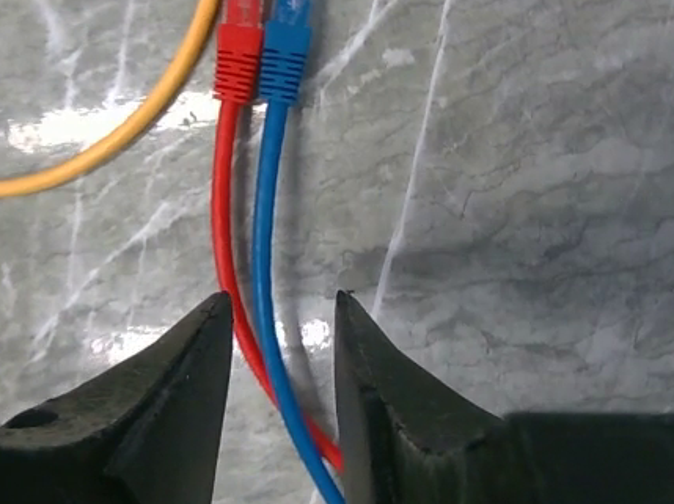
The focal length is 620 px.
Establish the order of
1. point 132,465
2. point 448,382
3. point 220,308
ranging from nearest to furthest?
point 132,465
point 220,308
point 448,382

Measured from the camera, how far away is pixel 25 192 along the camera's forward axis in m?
0.202

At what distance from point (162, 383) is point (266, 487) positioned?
0.142m

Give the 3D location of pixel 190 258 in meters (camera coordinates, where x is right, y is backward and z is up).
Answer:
(-0.049, -0.203, -0.002)

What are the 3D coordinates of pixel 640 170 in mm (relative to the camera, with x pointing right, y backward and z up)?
(86, -180, 23)

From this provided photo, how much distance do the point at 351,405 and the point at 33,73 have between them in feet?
0.535

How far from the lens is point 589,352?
0.193 metres

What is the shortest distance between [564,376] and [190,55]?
0.497 ft

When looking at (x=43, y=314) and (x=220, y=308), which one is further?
(x=43, y=314)

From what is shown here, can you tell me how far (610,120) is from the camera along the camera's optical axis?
0.178 m

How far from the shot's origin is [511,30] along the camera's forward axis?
0.176m

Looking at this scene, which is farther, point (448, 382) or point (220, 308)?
point (448, 382)

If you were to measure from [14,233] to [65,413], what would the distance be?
0.156 metres

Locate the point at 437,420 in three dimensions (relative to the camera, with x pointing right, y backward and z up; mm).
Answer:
(12, -78, -21)

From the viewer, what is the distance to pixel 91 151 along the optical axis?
0.639ft

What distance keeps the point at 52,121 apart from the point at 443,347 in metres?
0.148

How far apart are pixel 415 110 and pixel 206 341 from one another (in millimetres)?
103

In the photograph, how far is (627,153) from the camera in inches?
7.06

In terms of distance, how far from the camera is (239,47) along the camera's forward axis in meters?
0.176

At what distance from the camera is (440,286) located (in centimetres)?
19.5

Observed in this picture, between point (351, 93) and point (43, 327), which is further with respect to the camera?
point (43, 327)

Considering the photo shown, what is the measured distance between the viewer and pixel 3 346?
22.0 centimetres

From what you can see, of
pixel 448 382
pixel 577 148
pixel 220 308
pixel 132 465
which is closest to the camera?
pixel 132 465
